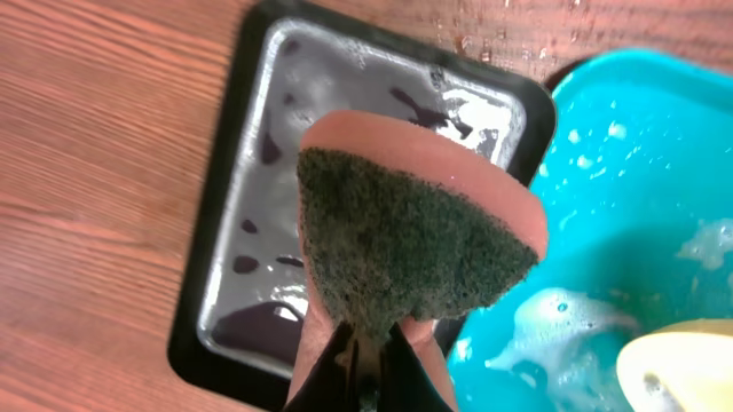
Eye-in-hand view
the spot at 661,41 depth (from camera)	22.4 cm
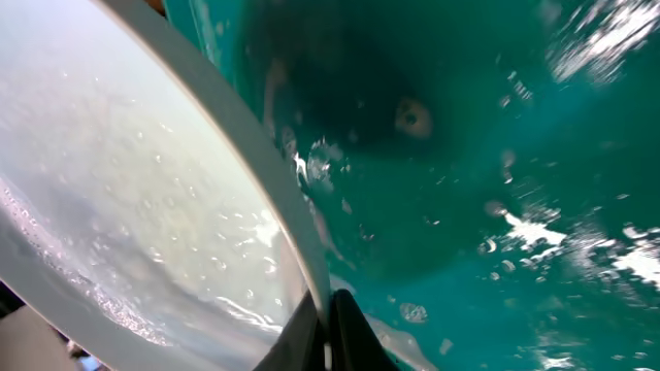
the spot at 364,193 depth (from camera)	18.8 cm
